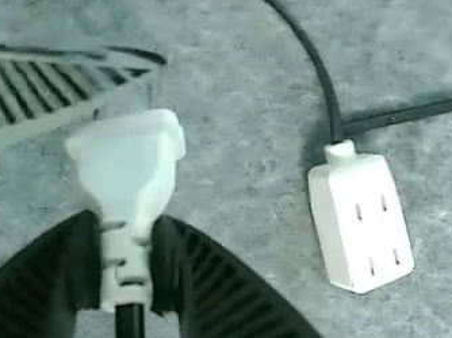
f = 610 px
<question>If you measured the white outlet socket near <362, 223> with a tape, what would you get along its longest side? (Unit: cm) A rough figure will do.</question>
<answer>6cm</answer>
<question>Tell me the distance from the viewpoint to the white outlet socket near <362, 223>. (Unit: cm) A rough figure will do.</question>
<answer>23cm</answer>
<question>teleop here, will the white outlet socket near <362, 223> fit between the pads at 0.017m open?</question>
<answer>No</answer>
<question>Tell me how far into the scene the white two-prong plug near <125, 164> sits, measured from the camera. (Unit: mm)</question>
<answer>138mm</answer>
